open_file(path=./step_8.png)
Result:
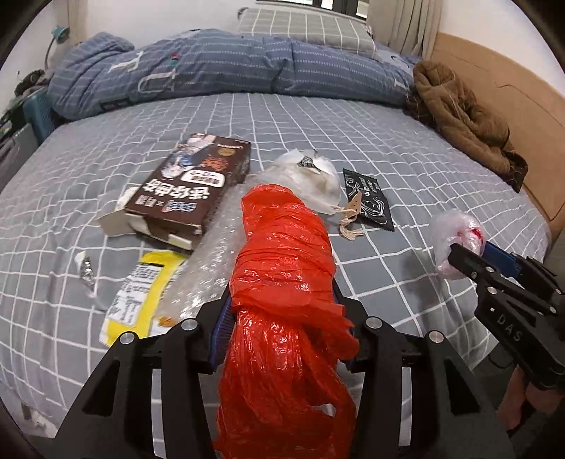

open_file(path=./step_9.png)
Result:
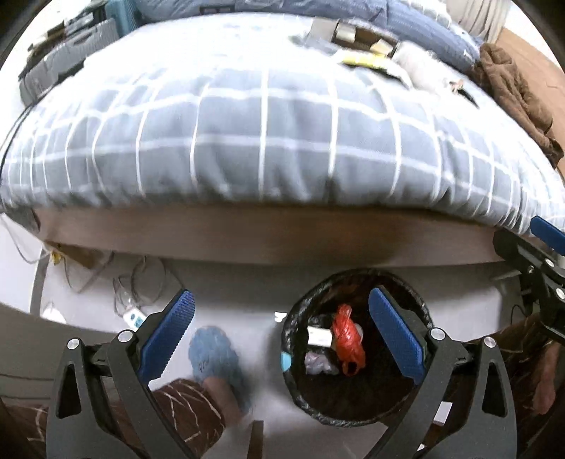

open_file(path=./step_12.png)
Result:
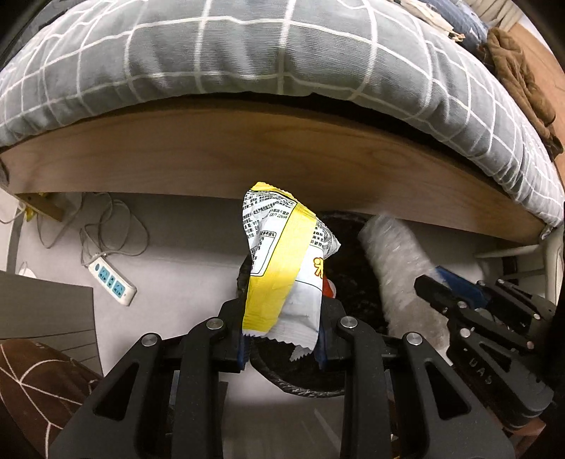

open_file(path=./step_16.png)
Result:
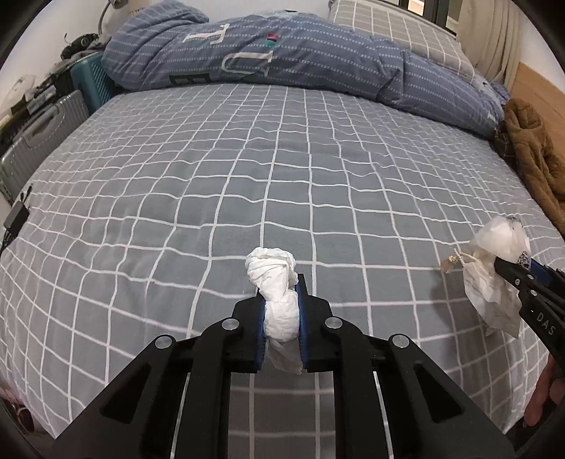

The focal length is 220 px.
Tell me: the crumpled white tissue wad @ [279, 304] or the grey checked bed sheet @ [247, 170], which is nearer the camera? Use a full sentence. Between the crumpled white tissue wad @ [279, 304] and the grey checked bed sheet @ [247, 170], the lens is nearest to the crumpled white tissue wad.
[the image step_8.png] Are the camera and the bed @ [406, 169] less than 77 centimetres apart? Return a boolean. True
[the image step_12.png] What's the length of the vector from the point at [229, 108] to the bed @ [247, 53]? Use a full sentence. Between the point at [229, 108] and the bed @ [247, 53], the distance is 6.1 centimetres.
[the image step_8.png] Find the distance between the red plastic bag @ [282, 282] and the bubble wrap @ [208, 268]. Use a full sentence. The distance of the red plastic bag @ [282, 282] from the bubble wrap @ [208, 268] is about 7.0 centimetres.
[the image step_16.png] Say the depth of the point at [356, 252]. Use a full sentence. The picture puts the point at [356, 252] at a depth of 20.1 centimetres.
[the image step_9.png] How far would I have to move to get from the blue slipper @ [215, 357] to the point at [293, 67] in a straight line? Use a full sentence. A straight line from the blue slipper @ [215, 357] to the point at [293, 67] would be 57.4 centimetres long.
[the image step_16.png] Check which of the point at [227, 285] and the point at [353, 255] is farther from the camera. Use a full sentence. Of the point at [227, 285] and the point at [353, 255], the one sitting further away is the point at [353, 255].
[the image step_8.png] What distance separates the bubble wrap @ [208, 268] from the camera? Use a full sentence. The range from the camera to the bubble wrap @ [208, 268] is 13.7 centimetres.
